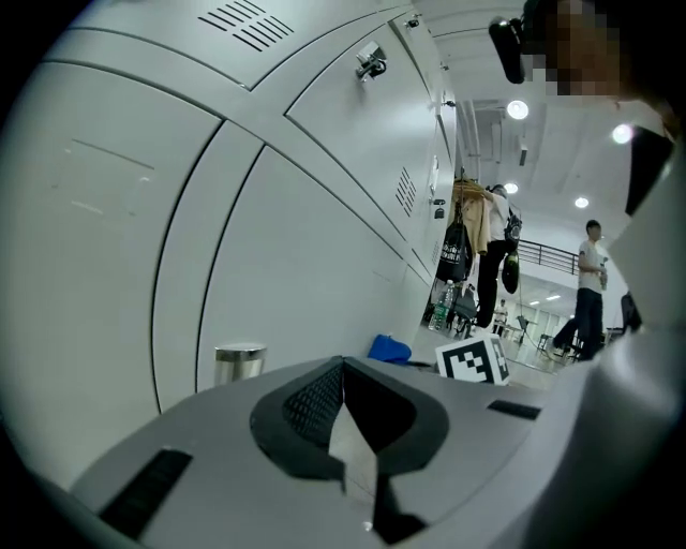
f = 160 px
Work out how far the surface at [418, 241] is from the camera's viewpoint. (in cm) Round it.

Somewhere near 33 centimeters.

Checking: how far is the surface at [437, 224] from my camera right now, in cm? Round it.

Somewhere near 44 centimeters.

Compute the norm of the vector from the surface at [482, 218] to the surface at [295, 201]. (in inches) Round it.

My estimate is 73 inches.

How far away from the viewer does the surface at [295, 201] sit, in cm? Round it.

Estimated at 12 centimeters.

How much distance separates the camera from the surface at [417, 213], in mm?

About 300 millimeters.

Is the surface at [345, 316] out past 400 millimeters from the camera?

No

